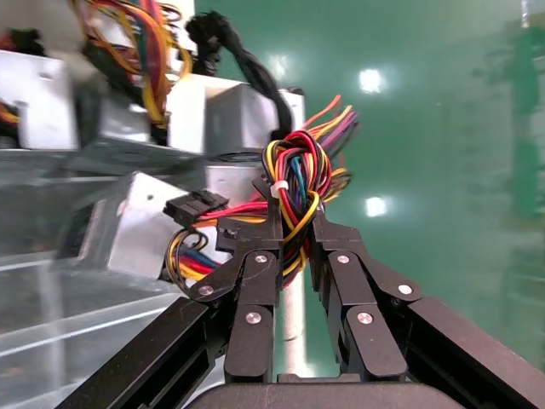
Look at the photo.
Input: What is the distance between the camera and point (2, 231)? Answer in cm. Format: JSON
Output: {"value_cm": 35.1}
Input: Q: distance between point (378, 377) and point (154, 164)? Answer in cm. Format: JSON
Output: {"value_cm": 33.4}
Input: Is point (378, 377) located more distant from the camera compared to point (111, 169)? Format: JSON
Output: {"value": false}
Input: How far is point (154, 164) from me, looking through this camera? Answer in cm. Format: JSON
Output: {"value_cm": 36.7}
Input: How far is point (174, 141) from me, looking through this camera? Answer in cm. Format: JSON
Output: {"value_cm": 32.3}
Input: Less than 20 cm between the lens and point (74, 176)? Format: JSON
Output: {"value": false}
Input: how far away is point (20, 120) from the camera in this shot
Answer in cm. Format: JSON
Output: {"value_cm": 24.2}
